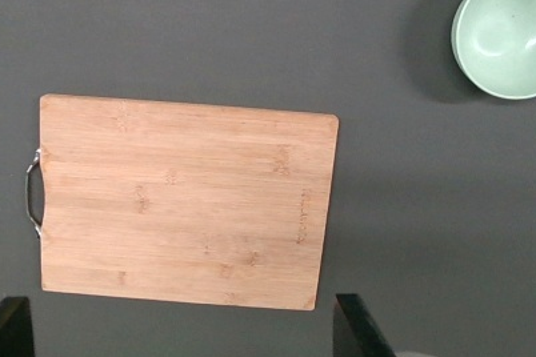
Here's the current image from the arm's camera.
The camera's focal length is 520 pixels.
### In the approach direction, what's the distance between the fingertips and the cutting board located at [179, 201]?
approx. 431 millimeters

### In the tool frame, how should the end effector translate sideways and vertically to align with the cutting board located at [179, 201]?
34 millimeters left, then 55 millimeters down

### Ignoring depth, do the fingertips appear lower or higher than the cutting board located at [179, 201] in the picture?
lower

